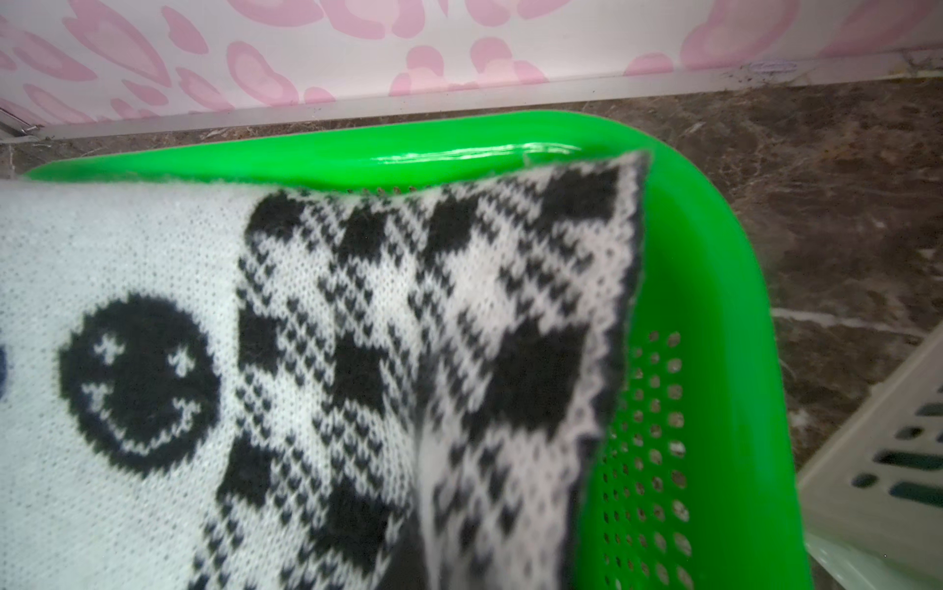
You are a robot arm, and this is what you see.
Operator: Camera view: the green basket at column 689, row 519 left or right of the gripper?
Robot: right
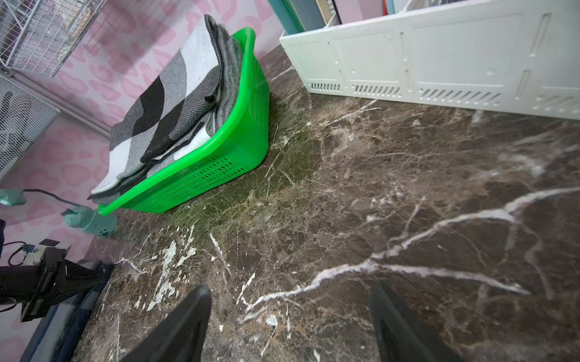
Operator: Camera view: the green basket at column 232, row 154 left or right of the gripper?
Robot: left
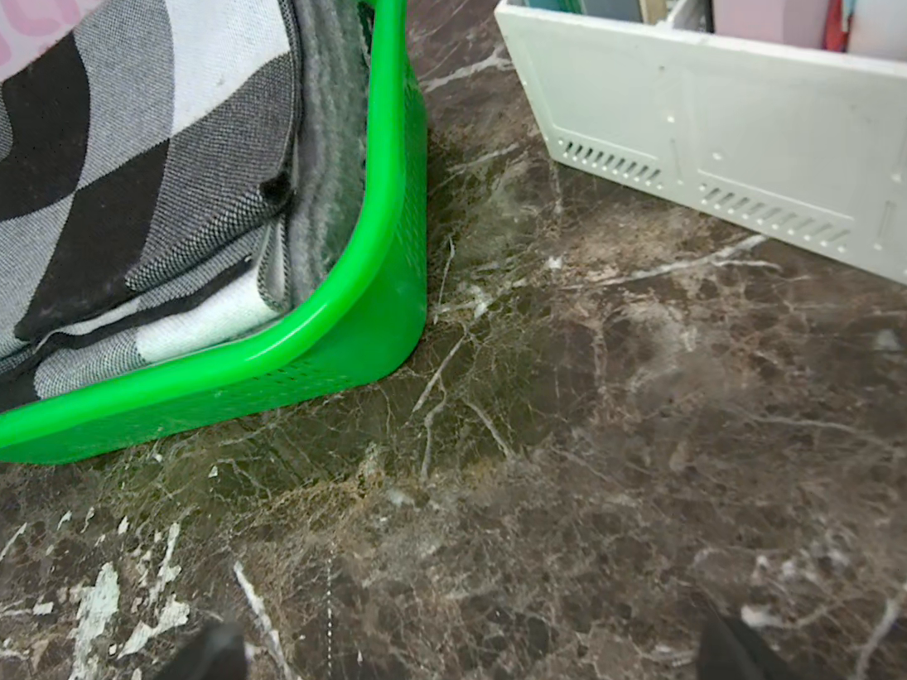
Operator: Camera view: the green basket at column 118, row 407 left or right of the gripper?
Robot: left
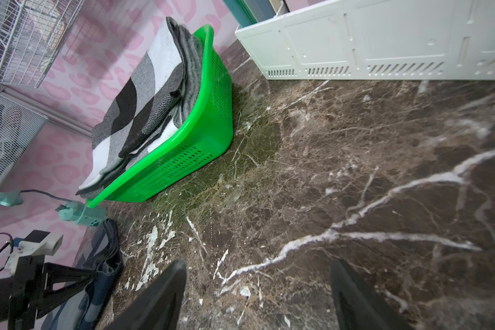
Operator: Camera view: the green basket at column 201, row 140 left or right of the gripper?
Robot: left
